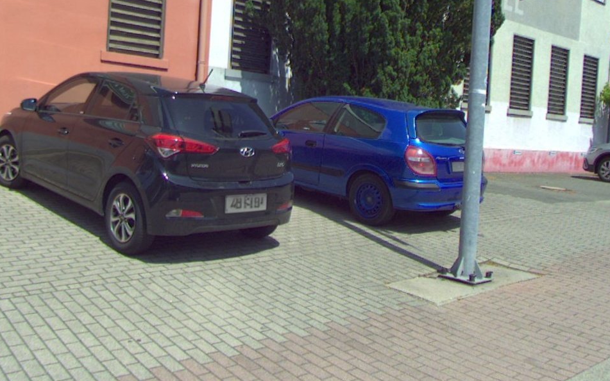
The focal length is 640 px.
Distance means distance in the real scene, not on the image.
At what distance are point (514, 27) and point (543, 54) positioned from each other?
6.38 feet

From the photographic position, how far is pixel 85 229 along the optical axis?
5847mm

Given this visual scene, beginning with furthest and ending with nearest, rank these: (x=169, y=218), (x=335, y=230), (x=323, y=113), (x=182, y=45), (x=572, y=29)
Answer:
1. (x=572, y=29)
2. (x=182, y=45)
3. (x=323, y=113)
4. (x=335, y=230)
5. (x=169, y=218)

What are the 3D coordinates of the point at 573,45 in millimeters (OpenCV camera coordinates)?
(8397, -4447, 20800)

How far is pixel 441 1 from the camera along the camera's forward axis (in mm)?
10114

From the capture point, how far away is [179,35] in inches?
396

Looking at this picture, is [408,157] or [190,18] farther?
[190,18]

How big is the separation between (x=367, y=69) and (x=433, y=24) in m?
1.32

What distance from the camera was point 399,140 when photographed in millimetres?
7419

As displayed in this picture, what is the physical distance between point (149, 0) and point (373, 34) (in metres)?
3.56

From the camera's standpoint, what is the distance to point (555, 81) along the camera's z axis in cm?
2026

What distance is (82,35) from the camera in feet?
29.1

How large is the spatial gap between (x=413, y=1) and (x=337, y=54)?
1.60 m

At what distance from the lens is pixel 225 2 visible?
10.7 meters

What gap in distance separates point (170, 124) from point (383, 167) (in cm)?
304

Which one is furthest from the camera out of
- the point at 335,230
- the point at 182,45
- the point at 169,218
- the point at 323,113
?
the point at 182,45

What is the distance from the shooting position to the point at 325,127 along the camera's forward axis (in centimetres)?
825

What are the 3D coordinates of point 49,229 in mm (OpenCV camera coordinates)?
(-2342, 350, 5680)

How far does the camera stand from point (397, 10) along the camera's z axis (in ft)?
31.3

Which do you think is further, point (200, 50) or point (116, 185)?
point (200, 50)

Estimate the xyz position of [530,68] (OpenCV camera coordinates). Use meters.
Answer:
(6.51, -3.46, 19.19)

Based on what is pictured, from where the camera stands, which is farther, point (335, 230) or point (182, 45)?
point (182, 45)

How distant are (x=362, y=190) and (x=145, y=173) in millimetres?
3333
